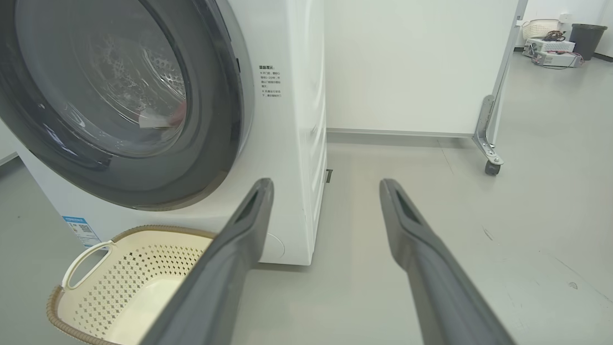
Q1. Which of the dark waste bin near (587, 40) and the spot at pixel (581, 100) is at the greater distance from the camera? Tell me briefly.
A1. It would be the dark waste bin near (587, 40).

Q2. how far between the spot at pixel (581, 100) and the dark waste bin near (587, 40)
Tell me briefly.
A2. Straight line: 1.227 metres.

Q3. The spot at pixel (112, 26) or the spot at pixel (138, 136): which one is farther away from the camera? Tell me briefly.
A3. The spot at pixel (138, 136) is further away.

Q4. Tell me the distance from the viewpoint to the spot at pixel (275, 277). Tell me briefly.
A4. Estimated at 0.595 metres.

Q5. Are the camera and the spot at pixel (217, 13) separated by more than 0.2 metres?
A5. Yes.

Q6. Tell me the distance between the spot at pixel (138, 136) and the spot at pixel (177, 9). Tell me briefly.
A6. Best guess: 0.276 metres.

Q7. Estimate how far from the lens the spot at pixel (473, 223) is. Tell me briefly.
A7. It's about 0.709 metres away.

